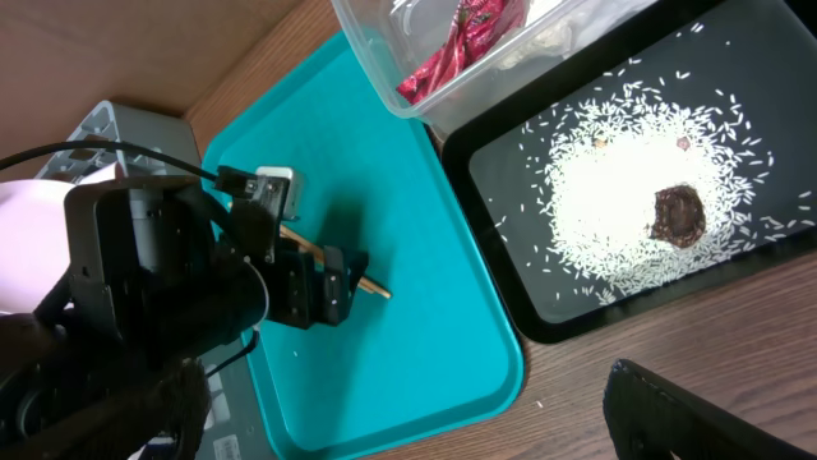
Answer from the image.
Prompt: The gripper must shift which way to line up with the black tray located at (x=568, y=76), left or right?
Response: right

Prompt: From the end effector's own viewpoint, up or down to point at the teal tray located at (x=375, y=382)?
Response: down

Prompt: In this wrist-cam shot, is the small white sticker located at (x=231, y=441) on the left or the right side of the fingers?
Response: left

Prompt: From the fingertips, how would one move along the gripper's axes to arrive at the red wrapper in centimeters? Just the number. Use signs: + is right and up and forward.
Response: (2.2, 4.8, 27.3)

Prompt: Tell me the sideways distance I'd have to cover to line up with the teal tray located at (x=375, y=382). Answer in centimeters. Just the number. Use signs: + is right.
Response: -3.0

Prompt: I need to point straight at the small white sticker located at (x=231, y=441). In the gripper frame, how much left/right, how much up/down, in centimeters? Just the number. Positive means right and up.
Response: (-17.8, -30.0)

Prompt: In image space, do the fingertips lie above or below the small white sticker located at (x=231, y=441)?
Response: above

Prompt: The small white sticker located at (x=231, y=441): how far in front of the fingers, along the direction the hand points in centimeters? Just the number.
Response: 21.7

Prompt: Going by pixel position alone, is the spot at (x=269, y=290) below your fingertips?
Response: no

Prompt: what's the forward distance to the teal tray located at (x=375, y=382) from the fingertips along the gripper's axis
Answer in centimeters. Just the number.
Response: 23.8

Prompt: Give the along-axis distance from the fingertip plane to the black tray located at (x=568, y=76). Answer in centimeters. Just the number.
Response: 27.6

